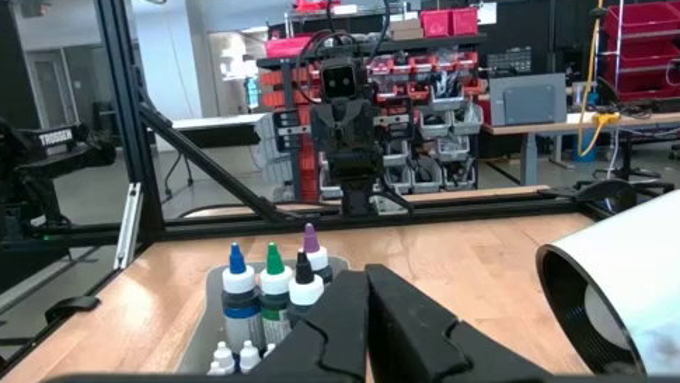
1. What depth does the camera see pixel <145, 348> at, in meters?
0.453 meters, roughly.
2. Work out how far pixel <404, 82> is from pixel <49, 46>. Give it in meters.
4.200 meters or so.
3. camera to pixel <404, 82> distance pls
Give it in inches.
It's roughly 90.5 inches from the lens.
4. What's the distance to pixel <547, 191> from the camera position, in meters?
0.819 meters, roughly.
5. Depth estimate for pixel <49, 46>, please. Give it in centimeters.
About 463.1 centimeters from the camera.
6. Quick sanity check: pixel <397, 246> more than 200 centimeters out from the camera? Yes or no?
no
